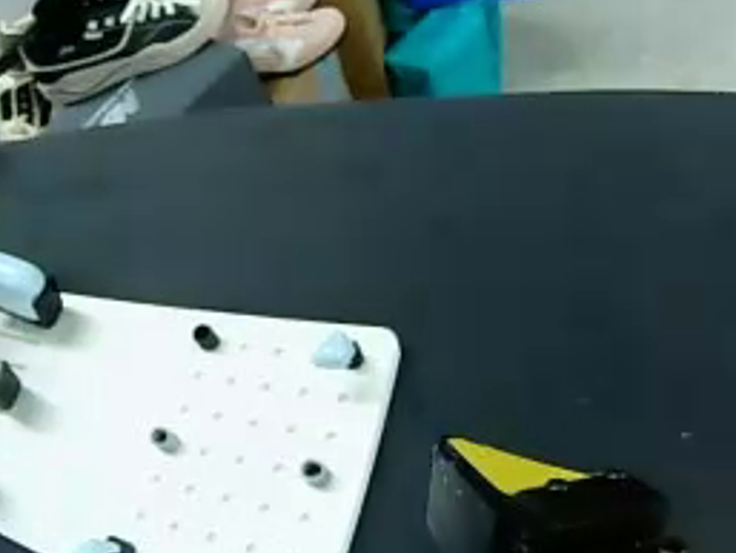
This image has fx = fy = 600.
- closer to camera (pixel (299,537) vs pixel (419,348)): pixel (299,537)
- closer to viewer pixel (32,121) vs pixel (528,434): pixel (528,434)
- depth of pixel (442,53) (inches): 46
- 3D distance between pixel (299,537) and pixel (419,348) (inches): 4
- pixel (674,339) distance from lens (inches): 11
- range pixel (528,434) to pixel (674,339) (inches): 3
